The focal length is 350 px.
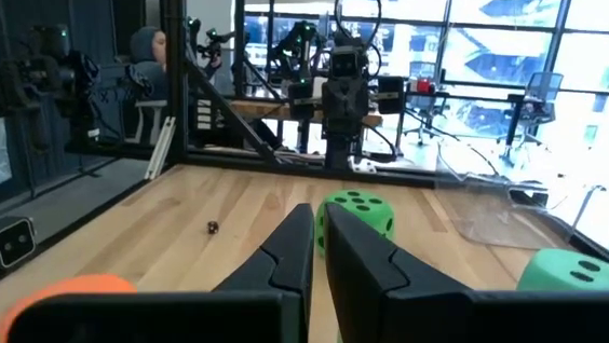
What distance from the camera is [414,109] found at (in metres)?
4.707

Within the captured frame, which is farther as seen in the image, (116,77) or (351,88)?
(116,77)

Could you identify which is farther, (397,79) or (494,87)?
(494,87)

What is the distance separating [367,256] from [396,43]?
15.871 feet

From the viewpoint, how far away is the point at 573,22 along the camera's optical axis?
4.153 metres

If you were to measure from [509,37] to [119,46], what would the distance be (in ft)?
14.796

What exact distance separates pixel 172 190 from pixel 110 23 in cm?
359.9

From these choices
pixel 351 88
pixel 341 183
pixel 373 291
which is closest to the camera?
pixel 373 291

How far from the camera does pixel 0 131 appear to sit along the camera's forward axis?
7.389 feet

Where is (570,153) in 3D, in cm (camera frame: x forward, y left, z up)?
(442.0, -327.4, 22.1)

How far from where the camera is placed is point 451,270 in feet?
1.520

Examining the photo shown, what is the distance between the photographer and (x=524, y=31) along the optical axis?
167.68 inches

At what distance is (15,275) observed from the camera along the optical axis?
37.3 centimetres

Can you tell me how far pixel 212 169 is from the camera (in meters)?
0.773

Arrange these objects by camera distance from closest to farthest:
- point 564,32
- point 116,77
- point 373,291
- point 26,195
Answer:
point 373,291, point 116,77, point 26,195, point 564,32

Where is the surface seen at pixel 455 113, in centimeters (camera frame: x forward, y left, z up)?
(462.2, -195.3, 75.3)

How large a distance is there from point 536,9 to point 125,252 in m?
5.192

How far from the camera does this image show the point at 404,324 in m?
0.052

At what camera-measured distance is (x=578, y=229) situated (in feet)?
1.896

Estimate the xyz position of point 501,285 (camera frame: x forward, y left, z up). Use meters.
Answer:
(0.439, -0.240, -0.139)

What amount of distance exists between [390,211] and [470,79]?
4.646 m

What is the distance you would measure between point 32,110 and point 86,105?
0.138 meters

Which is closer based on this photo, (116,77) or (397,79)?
(397,79)
